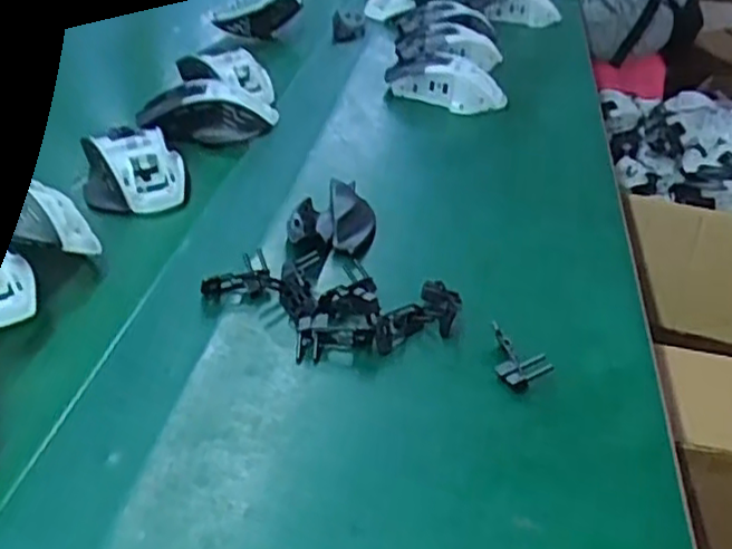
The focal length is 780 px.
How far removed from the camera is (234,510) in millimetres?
342

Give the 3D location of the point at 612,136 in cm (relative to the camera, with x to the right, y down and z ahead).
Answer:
(40.0, -22.4, 126.8)

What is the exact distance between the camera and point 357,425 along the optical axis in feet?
1.282

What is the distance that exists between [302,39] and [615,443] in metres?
0.572

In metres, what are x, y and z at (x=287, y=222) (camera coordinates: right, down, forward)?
(-0.052, -0.035, 0.519)

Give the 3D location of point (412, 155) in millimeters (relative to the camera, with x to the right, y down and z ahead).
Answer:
(38, -97, 635)

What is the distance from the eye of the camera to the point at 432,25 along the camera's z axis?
2.562 ft

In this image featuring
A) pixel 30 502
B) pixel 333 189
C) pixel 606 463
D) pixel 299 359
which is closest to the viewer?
pixel 30 502

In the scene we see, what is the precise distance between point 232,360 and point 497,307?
0.160 metres

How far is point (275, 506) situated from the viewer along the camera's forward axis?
0.344 meters

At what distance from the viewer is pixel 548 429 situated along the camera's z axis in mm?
399

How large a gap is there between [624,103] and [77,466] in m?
1.098

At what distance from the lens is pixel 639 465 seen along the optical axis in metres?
0.382

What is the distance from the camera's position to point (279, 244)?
0.494 metres

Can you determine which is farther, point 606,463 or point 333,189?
point 333,189

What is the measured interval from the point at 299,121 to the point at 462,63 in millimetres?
160

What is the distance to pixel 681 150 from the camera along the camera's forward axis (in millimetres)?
1253

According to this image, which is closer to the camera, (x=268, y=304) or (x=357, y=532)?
(x=357, y=532)

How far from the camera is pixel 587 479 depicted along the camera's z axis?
0.371m

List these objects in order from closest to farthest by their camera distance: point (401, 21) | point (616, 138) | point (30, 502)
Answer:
1. point (30, 502)
2. point (401, 21)
3. point (616, 138)

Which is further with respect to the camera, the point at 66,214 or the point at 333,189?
the point at 333,189

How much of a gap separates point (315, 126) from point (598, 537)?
0.422 meters

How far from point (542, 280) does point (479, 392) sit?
110mm
